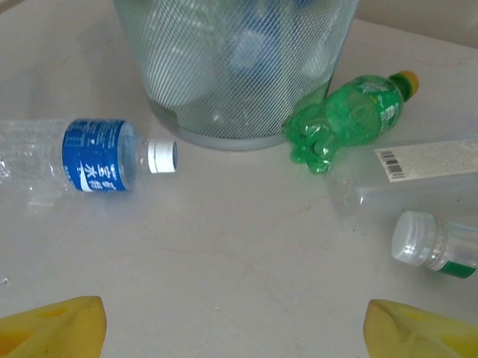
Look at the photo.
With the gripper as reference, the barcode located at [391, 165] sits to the right.
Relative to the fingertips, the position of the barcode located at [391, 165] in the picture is higher.
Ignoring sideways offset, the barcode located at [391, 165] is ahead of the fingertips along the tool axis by 7in.
